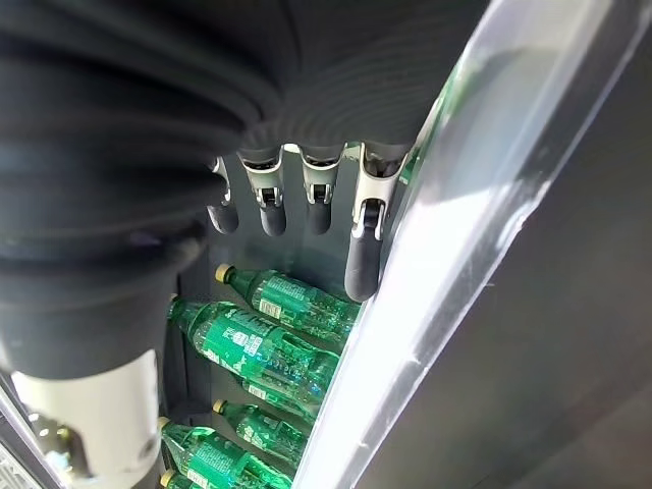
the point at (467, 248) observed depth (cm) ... 12
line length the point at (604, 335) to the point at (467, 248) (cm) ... 8
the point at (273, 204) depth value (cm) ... 16
